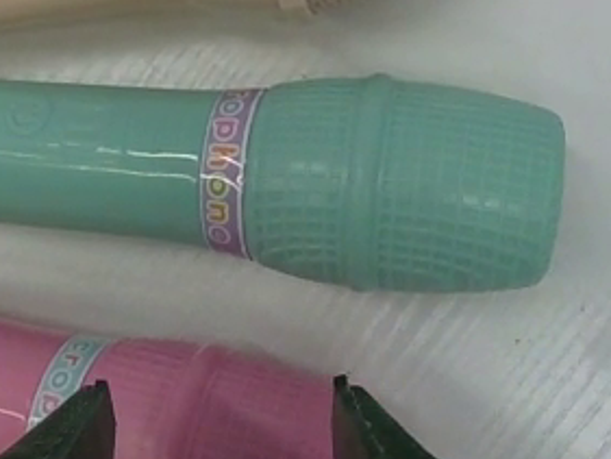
[INFO] depth reading for the point at (320,259): 17.2 cm
[INFO] the point at (116,107) distance from lens: 17.9 cm
[INFO] farther from viewpoint the point at (214,436) vs the point at (114,314): the point at (114,314)
[INFO] the point at (468,242) camera depth: 16.4 cm
